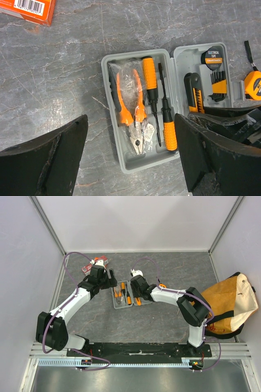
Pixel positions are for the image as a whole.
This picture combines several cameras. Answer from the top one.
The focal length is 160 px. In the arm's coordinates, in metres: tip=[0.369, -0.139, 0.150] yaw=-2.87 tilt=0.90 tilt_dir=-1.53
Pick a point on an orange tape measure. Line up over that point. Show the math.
Orange tape measure: pixel (253, 83)
Spot straight below the gripper: (112, 110)
Error right in the picture ≈ 0.309 m
Error up in the picture ≈ 0.051 m
Picture right, in the arm's axes = (cos(yaw), sin(yaw)) = (cos(-2.87), sin(-2.87)) = (-0.963, -0.268)
Picture up, in the arm's axes = (-sin(yaw), cos(yaw)) = (0.268, -0.963)
Move = error right × picture right + error up × picture up = 0.309 × (-0.963, -0.268) + 0.051 × (0.268, -0.963) = (-0.284, -0.132) m
Goal = tip + move = (0.369, -0.139) + (-0.284, -0.132) = (0.085, -0.271) m
Length of the move = √((-0.284)² + (-0.132)²) = 0.313 m
Lined up to begin with (within 0.02 m)? 0.313 ≥ 0.02, so no
